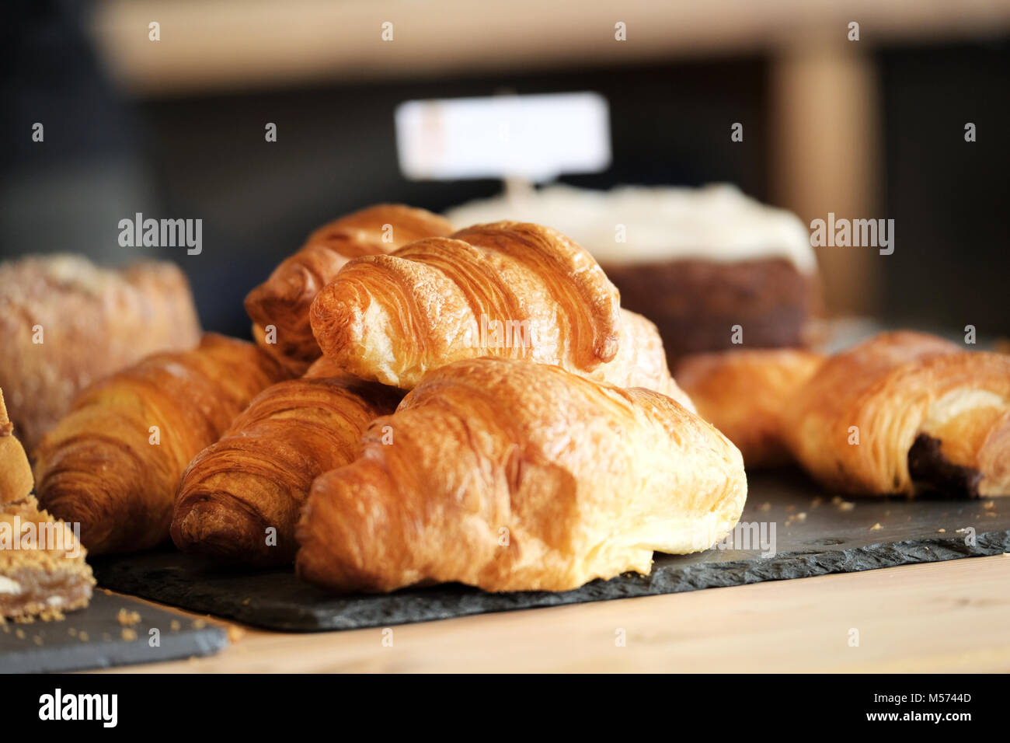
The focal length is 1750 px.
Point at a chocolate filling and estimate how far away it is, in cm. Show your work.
Pixel: (940, 470)
Endpoints: (908, 450), (978, 495)
Apparent span = √((978 − 908)² + (495 − 450)²) = 83 px
Actual span ≈ 3.2 cm
Distance from the camera = focal length × actual span ÷ apparent span = 1750 × 3.2 ÷ 83 = 67.5 cm
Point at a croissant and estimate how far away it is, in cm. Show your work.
Pixel: (519, 485)
Endpoints: (304, 510), (740, 458)
Apparent span = √((740 − 304)² + (510 − 458)²) = 439 px
Actual span ≈ 13.7 cm
Distance from the camera = focal length × actual span ÷ apparent span = 1750 × 13.7 ÷ 439 = 54.6 cm
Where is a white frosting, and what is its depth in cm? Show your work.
Pixel: (656, 224)
Endpoints: (450, 211), (807, 235)
Apparent span = √((807 − 450)² + (235 − 211)²) = 358 px
Actual span ≈ 17.5 cm
Distance from the camera = focal length × actual span ÷ apparent span = 1750 × 17.5 ÷ 358 = 85.5 cm
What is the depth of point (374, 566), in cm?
53.5
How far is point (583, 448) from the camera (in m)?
0.545
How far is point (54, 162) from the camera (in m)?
1.100
